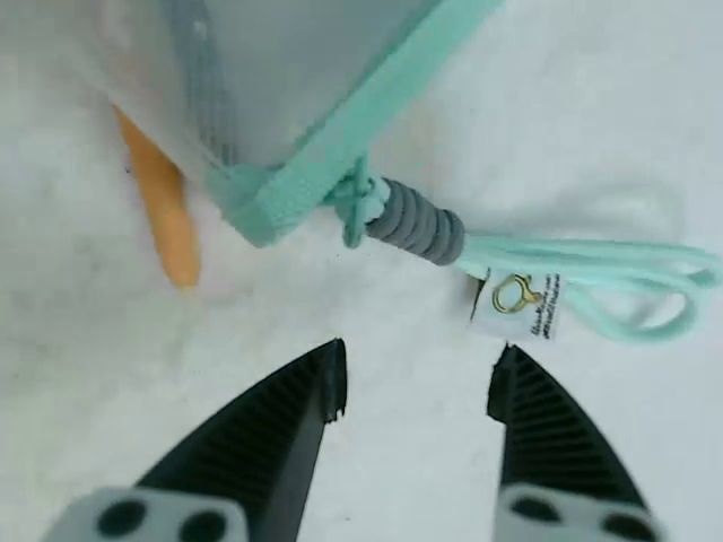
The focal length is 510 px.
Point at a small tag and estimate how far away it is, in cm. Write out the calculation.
Position in the image: (517, 305)
Edges: (476, 302), (558, 309)
Span in pixels = √((558 − 476)² + (309 − 302)²) = 82 px
Actual span ≈ 2.9 cm
Depth = focal length × actual span / span in pixels = 510 × 2.9 / 82 = 18.0 cm
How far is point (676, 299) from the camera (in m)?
0.20
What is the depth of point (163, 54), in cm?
13.5
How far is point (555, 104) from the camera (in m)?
0.16
